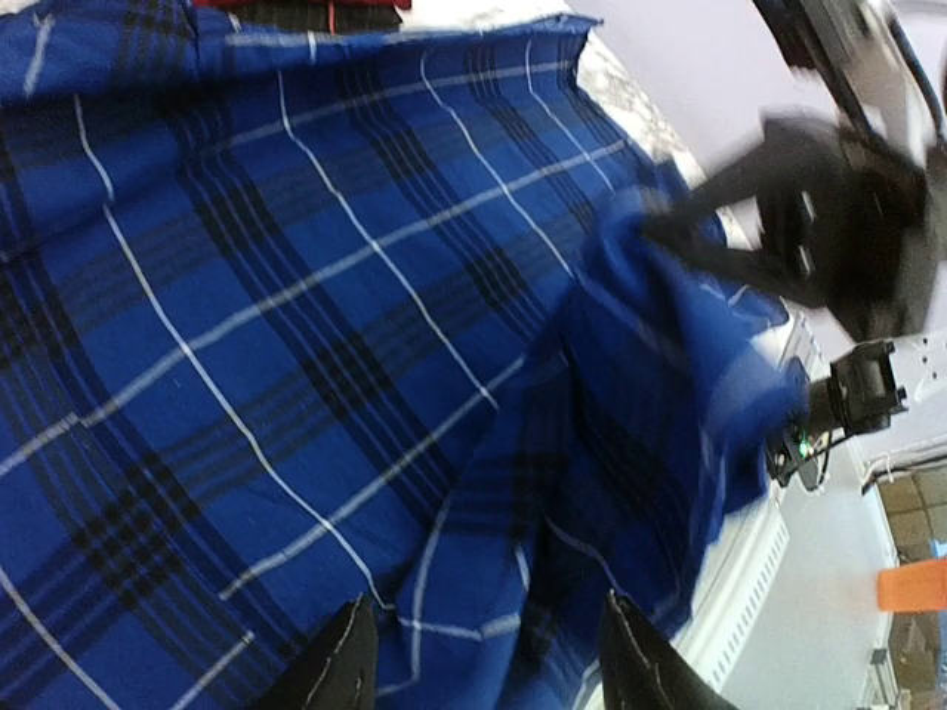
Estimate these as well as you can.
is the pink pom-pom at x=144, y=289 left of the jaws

I can't spot any pink pom-pom.

